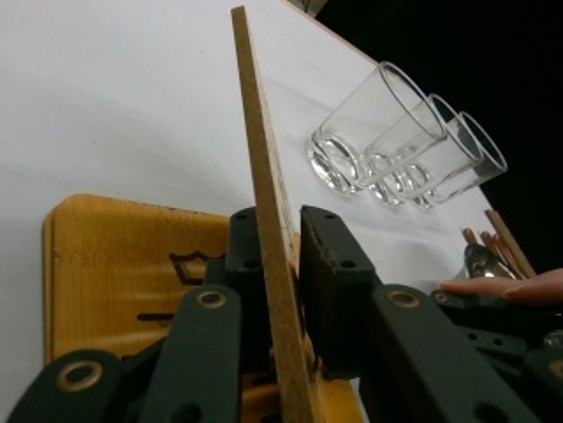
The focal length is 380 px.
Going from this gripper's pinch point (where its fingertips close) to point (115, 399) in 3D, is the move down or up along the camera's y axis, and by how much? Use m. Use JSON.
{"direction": "down", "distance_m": 0.018}

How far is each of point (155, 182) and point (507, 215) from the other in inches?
53.67

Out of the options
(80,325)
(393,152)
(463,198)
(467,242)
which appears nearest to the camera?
(80,325)

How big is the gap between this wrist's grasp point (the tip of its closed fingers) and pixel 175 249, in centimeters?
7.6

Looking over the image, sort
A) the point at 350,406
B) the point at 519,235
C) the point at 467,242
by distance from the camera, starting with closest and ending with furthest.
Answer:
the point at 350,406
the point at 467,242
the point at 519,235

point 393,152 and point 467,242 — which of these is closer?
point 393,152

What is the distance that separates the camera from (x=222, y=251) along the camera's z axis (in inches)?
7.52

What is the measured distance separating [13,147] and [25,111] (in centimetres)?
2.2

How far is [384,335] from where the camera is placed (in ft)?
0.211

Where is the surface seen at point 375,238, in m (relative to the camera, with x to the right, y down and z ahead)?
(0.077, 0.023, 0.323)

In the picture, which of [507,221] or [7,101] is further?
[507,221]

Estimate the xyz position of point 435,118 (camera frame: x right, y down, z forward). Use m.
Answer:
(0.122, -0.073, 0.313)

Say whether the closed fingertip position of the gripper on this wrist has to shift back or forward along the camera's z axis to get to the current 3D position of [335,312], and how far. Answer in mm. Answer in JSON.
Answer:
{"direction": "back", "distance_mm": 36}

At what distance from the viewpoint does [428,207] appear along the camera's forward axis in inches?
16.92

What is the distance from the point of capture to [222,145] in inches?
9.80

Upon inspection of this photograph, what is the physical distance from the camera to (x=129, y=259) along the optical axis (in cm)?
15.4

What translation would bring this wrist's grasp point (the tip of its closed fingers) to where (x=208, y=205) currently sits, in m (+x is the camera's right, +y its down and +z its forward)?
(-0.041, -0.011, 0.097)

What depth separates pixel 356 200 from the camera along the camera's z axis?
33.7cm

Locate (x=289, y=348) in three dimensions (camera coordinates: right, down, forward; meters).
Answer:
(0.001, 0.024, 0.066)

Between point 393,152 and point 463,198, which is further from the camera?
point 463,198

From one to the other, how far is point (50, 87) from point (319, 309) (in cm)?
17.6

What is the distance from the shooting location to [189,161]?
220 millimetres

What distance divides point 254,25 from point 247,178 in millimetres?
220

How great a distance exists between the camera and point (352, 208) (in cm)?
32.3

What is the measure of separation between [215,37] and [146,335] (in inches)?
10.38

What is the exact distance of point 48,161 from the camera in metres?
0.159

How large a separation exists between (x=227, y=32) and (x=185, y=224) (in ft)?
0.757
